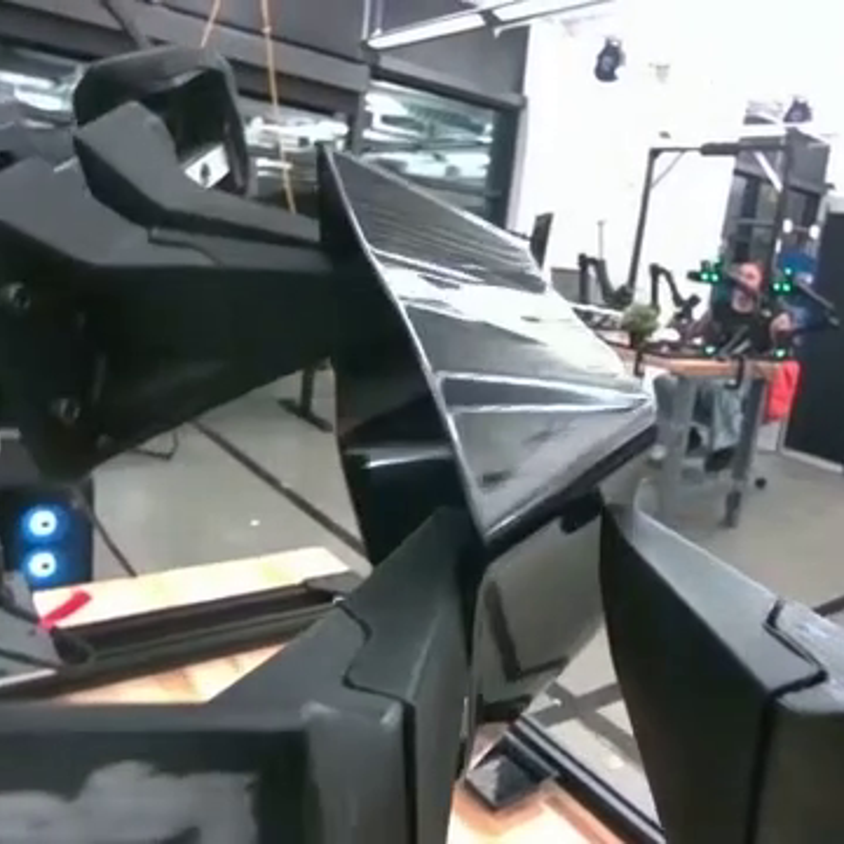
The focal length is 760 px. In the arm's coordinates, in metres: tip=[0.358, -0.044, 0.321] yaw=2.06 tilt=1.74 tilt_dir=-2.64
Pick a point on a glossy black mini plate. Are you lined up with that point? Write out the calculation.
Glossy black mini plate: pixel (484, 373)
Going straight down, the gripper lands at: (555, 547)
Gap right in the image ≈ -0.012 m
Gap up in the image ≈ -0.001 m
Image right, in the arm's axes = (cos(yaw), sin(yaw)) = (cos(2.06), sin(2.06)) = (-0.470, 0.883)
Image up, in the arm's axes = (-sin(yaw), cos(yaw)) = (-0.883, -0.470)
Move = gap right · image right + gap up · image up = -0.012 · (-0.470, 0.883) + (-0.001) · (-0.883, -0.470) = (0.007, -0.010) m
New position = tip + move = (0.358, -0.044) + (0.007, -0.010) = (0.365, -0.054) m
Distance to move = √(0.007² + (-0.010)²) = 0.012 m
Lined up (within 0.02 m)? 0.012 < 0.02, so yes
